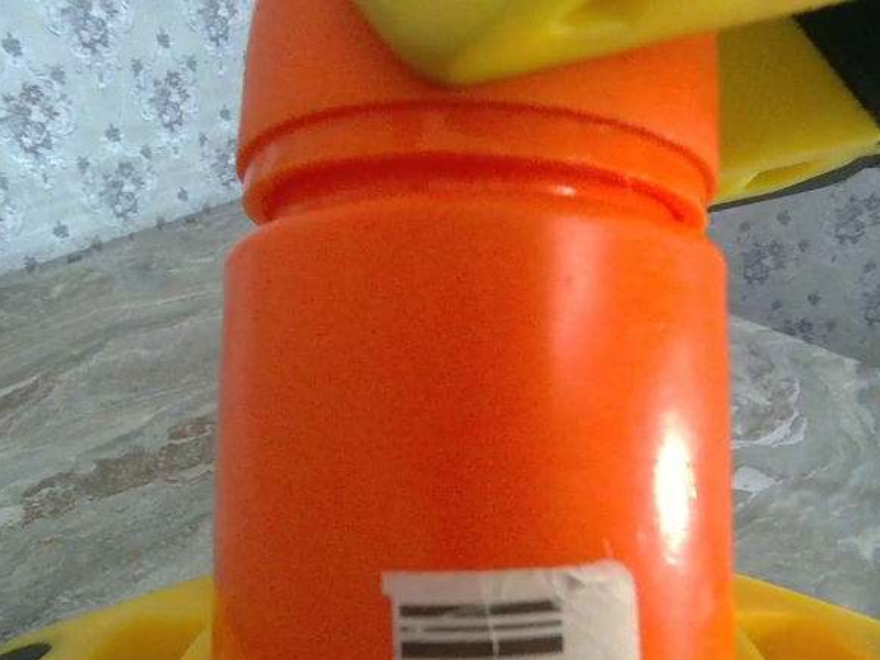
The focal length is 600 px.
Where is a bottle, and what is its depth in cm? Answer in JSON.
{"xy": [470, 394], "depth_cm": 4.8}
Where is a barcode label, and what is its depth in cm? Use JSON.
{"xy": [511, 644], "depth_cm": 4.7}
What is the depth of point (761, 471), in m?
0.379
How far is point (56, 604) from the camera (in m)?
0.242
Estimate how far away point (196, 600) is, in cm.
7.3
